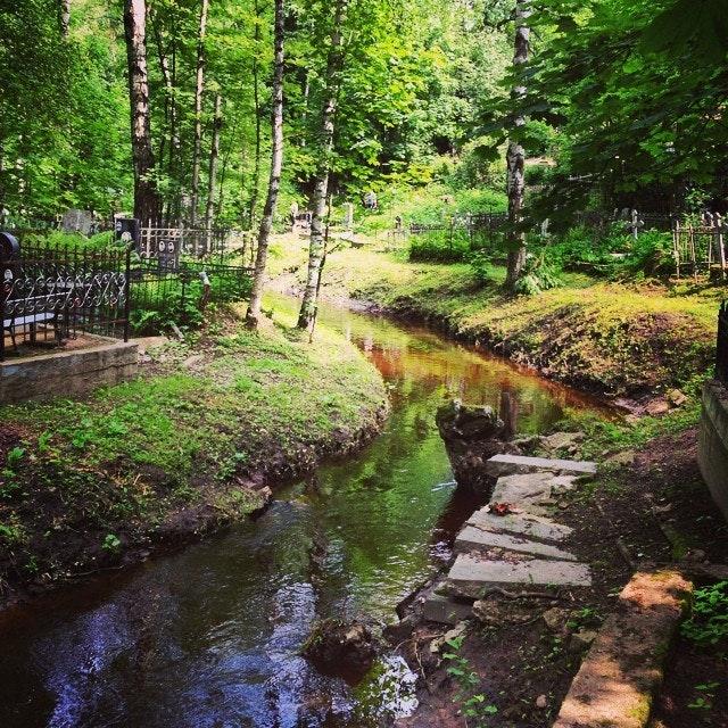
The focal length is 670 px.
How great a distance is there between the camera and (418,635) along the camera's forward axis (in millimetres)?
5555

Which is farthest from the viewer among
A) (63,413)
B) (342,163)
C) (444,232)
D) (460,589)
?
(444,232)

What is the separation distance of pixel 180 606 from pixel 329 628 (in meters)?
1.61

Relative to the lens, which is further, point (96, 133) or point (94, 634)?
point (96, 133)

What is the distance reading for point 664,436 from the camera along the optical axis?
9188mm

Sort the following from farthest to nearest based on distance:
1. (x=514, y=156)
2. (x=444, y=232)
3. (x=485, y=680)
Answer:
(x=444, y=232) → (x=514, y=156) → (x=485, y=680)

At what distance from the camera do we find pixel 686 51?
3.74 meters

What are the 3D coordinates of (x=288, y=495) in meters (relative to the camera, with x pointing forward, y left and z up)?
(9.04, 1.03, -1.78)

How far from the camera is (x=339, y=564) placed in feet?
23.9

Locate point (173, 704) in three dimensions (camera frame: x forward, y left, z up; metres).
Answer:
(4.96, 1.42, -2.54)

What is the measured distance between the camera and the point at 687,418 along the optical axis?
9.94 meters

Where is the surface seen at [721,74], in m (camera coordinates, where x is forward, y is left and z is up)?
(4.21, -2.26, 1.83)

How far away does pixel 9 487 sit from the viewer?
6484mm

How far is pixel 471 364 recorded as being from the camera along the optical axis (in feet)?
56.7

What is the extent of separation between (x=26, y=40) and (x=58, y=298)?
5.96m

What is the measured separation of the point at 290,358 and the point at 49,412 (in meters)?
5.45

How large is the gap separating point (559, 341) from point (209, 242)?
9.51 metres

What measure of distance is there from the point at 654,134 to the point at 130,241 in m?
11.9

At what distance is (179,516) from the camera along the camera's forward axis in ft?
24.9

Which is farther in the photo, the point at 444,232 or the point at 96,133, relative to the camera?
the point at 444,232

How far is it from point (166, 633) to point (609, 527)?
422 centimetres

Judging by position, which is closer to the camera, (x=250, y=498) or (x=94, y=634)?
(x=94, y=634)

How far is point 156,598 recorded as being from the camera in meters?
6.36
